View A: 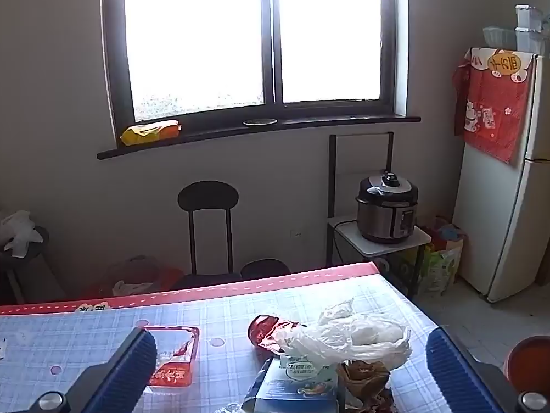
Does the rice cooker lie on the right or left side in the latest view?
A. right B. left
A.
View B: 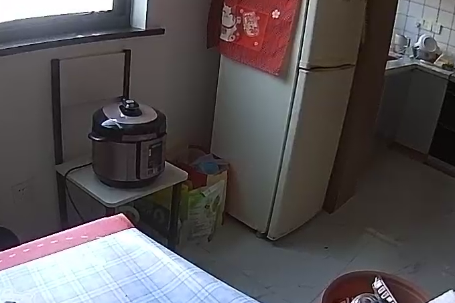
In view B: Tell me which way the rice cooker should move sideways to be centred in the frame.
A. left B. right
B.
